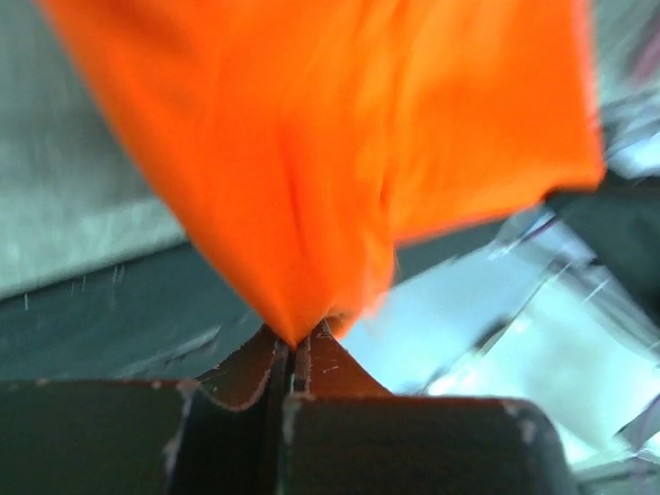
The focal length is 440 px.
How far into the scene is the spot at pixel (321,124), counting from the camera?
about 16.6cm
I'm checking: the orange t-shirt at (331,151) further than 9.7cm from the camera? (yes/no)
yes
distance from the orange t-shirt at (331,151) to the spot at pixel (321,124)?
about 1.2cm
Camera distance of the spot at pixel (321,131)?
about 16.7cm
